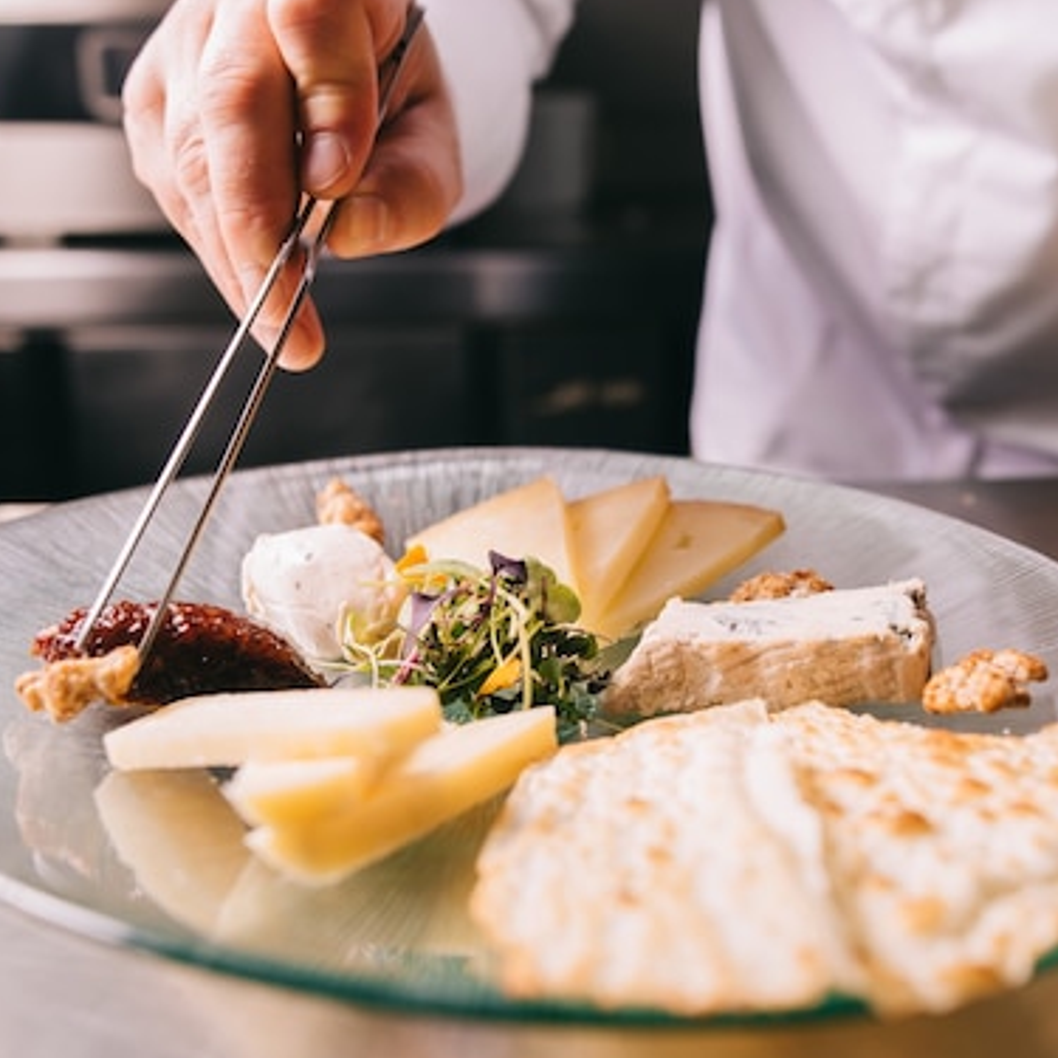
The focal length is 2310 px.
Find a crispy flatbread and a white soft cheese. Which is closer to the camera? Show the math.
Crispy flatbread: pixel (850, 856), depth: about 42.1 cm
White soft cheese: pixel (320, 585), depth: about 58.9 cm
Compare the depths: 42.1 < 58.9
Answer: crispy flatbread
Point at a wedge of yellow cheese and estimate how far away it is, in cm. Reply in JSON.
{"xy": [277, 729], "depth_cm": 46.7}
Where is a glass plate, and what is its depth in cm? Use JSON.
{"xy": [184, 844], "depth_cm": 45.7}
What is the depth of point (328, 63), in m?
0.590
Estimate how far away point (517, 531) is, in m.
0.623
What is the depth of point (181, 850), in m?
0.454
